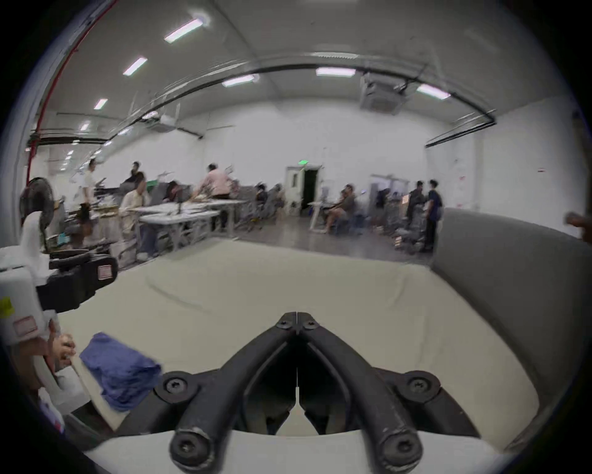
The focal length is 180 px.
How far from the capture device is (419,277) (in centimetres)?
99.3

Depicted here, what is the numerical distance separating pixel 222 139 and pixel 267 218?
537.9 centimetres

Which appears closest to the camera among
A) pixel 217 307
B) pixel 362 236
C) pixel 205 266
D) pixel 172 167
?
pixel 217 307

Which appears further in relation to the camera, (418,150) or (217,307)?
(418,150)

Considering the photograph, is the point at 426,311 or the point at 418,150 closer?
the point at 426,311

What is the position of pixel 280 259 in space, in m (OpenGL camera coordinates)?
(-0.107, -0.151, -1.204)

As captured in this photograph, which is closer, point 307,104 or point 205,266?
point 205,266

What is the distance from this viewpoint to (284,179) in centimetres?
703.4

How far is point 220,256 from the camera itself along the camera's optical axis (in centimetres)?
113.3

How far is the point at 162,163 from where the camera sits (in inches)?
314.75

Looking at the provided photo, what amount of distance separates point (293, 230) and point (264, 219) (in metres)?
0.965

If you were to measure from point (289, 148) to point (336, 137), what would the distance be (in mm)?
1986

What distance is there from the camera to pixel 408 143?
563.3cm

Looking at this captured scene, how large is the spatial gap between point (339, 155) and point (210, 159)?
6.081 metres

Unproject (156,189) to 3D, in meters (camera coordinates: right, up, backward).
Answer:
(-1.905, 0.655, -1.851)

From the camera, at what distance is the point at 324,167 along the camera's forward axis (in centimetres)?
662.7

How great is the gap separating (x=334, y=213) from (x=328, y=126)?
4.464 m

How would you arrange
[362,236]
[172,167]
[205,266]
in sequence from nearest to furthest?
[205,266] → [362,236] → [172,167]

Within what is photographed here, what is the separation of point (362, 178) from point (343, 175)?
0.760 metres

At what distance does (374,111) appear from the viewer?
10.961 ft

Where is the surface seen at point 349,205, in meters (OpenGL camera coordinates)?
(1.301, 0.769, -4.113)

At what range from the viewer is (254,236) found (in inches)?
146.81

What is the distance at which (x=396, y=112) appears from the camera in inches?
121.68
